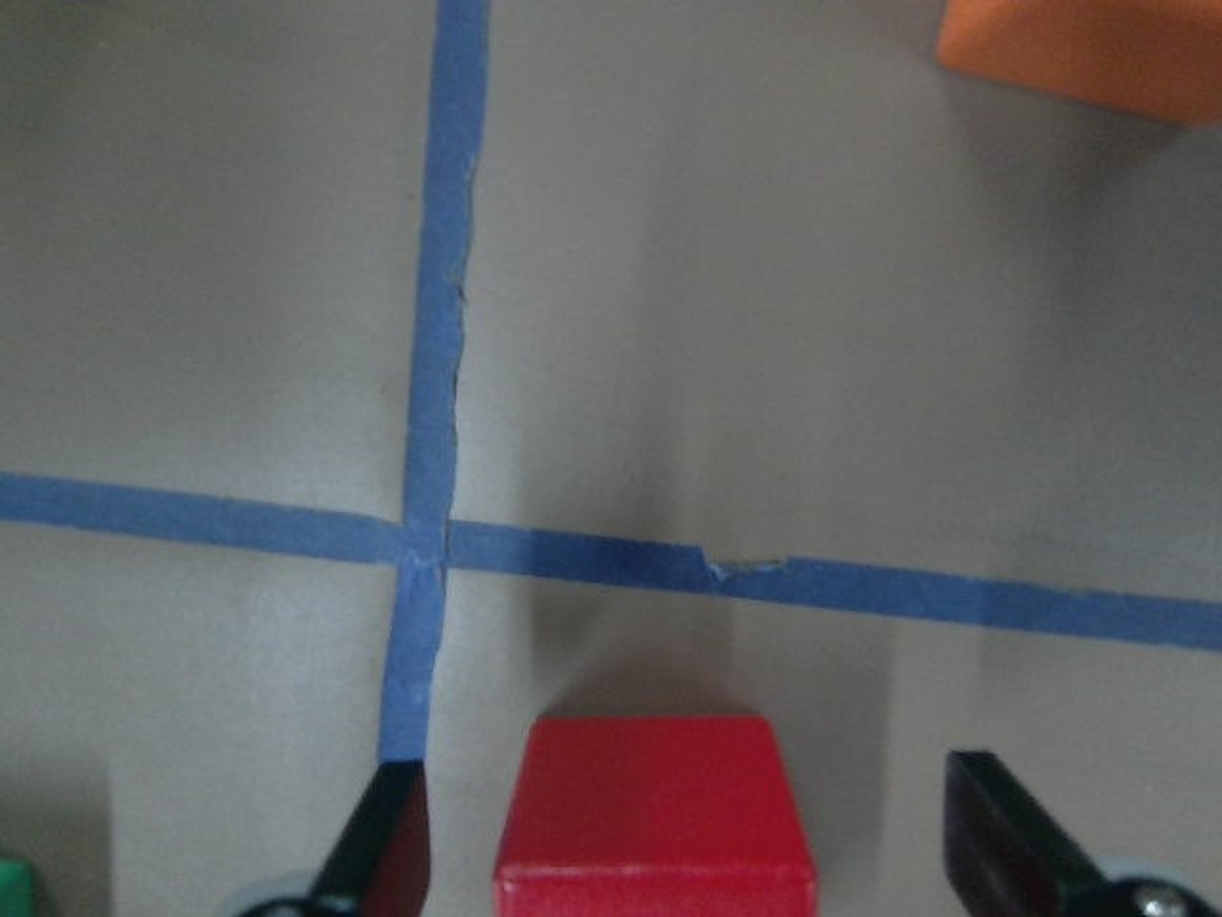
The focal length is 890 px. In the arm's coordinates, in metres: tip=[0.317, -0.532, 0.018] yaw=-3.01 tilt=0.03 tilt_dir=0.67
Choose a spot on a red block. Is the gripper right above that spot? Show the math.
Red block: pixel (655, 816)
Spot straight below the gripper: (680, 778)
Offset right in the image ≈ -0.005 m
Offset up in the image ≈ 0.000 m
Image right, in the arm's axes = (cos(yaw), sin(yaw)) = (cos(-3.01), sin(-3.01)) = (-0.991, -0.131)
Image up, in the arm's axes = (-sin(yaw), cos(yaw)) = (0.131, -0.991)
Move = offset right · image right + offset up · image up = -0.005 · (-0.991, -0.131) + 0.000 · (0.131, -0.991) = (0.005, 0.001) m
Target = tip + move = (0.317, -0.532) + (0.005, 0.001) = (0.322, -0.531) m
Length of the move = √(0.005² + 0.001²) = 0.005 m
Lined up (within 0.02 m)? 0.005 < 0.02, so yes
